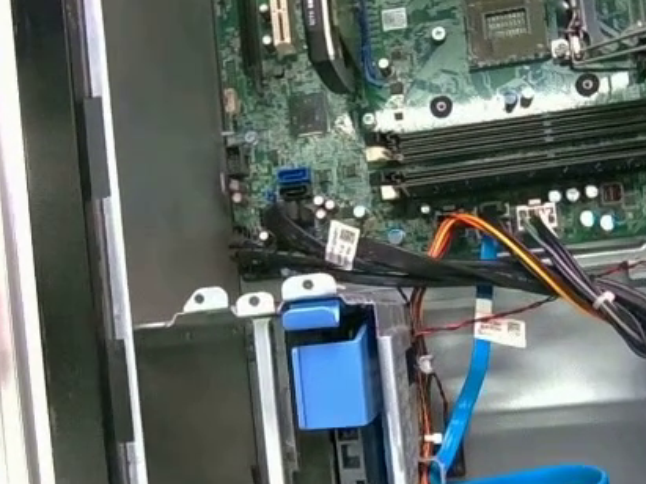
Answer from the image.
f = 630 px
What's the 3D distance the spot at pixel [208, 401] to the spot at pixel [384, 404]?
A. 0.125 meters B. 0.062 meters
A. 0.125 meters
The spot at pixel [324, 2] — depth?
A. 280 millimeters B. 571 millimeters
A. 280 millimeters
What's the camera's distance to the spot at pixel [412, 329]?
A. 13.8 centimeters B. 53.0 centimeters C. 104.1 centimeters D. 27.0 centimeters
D. 27.0 centimeters
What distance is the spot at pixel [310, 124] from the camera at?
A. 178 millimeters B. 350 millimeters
B. 350 millimeters
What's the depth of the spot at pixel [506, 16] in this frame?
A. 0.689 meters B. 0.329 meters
B. 0.329 meters
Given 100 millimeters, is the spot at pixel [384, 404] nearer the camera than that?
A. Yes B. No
B. No
